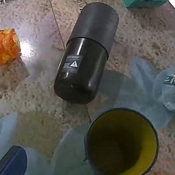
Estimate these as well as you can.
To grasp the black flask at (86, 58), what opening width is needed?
Approx. 7.0 centimeters.

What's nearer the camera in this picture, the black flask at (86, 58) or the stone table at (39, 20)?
The black flask.

